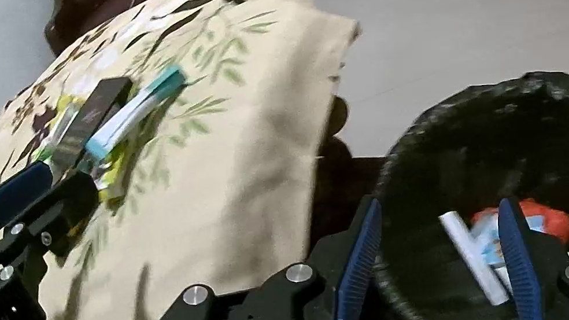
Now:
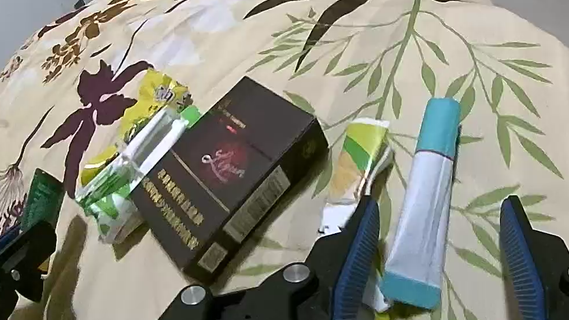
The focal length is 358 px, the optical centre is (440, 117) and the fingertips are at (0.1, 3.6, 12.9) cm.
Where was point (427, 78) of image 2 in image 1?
[196, 55]
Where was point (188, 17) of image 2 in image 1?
[93, 61]
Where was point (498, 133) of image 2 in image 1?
[215, 71]
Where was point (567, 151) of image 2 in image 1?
[258, 70]
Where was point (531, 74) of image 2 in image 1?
[257, 31]
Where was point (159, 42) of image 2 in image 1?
[77, 81]
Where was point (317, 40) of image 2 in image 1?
[154, 52]
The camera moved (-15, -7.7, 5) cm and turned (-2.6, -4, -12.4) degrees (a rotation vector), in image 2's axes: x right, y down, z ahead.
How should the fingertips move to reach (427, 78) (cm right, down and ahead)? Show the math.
Same point in image 1: (196, 55)
Lens distortion: too large to triangulate
Depth by eye ≈ 18.8 cm
Right of the camera = (x − centre x) × depth ÷ focal length = (427 − 440) × 18.8 ÷ 358 = -0.7 cm
Down from the camera = (y − centre y) × depth ÷ focal length = (78 − 117) × 18.8 ÷ 358 = -2.0 cm
From the fingertips = (right, down, depth) − fingertips = (-0.7, -2.0, 18.8) − (0.1, 3.6, 12.9) = (-0.8, -5.6, 5.9) cm
Between the fingers? no
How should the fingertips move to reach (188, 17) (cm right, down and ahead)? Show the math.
Same point in image 1: (93, 61)
Lens distortion: too large to triangulate
Depth by eye ≈ 23.0 cm
Right of the camera ≈ -20.6 cm
Down from the camera ≈ -8.2 cm
From the fingertips = (right, down, depth) − fingertips = (-20.6, -8.2, 23.0) − (0.1, 3.6, 12.9) = (-20.7, -11.8, 10.1) cm
Between the fingers? no
